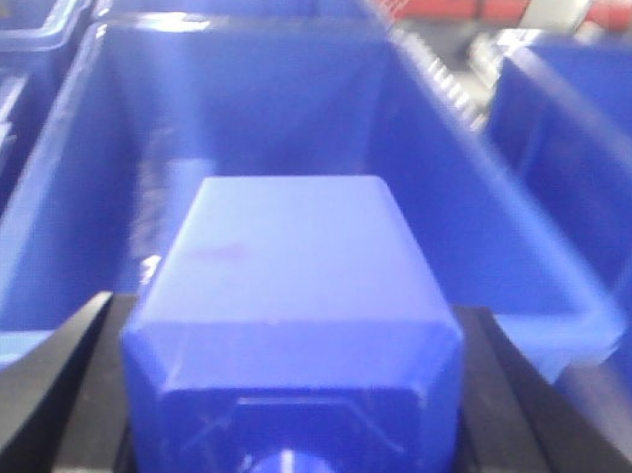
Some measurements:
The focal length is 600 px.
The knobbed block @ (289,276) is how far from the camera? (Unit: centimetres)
8.9 centimetres, roughly.
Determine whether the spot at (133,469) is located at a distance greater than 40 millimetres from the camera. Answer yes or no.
yes
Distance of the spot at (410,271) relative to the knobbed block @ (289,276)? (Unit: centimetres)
1.8 centimetres
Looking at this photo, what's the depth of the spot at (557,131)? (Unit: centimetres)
It's 60.8 centimetres away.
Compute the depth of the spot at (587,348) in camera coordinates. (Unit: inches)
It's about 13.8 inches away.
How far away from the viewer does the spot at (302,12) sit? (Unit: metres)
The spot at (302,12) sits about 1.066 metres away.
